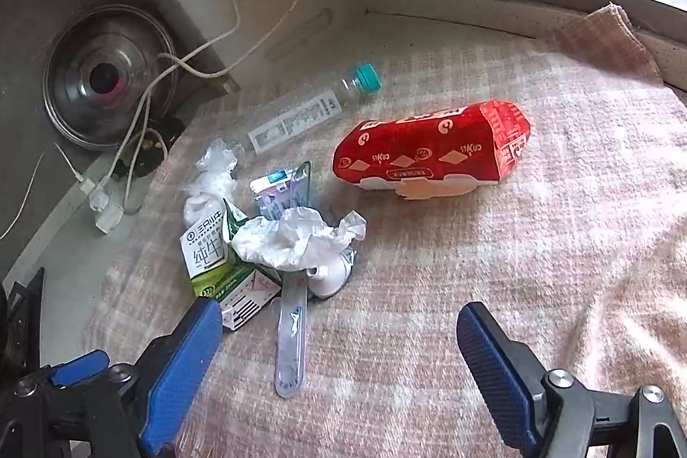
Is the red wrapper narrow enough to fit between gripper fingers opened all the way to 10 cm? Answer in JSON. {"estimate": true}
Which horizontal direction should the red wrapper be moved so that it is in the centre of the image, not off to one side? Answer in JSON. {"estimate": "left"}
